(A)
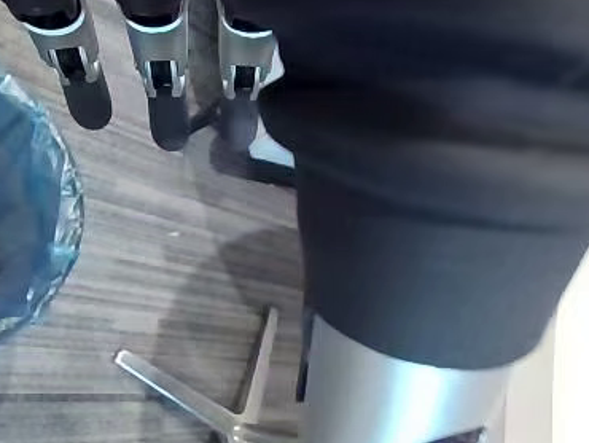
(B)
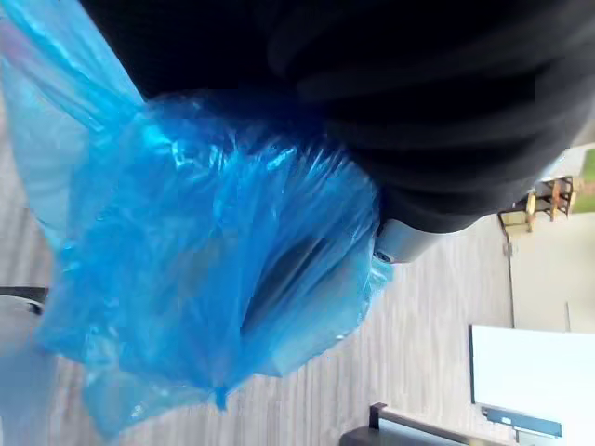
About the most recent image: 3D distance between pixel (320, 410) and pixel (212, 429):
0.441 meters.
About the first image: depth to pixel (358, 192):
0.064 meters.
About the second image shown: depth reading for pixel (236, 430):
0.800 meters.
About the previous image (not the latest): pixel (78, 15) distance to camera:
0.119 meters.
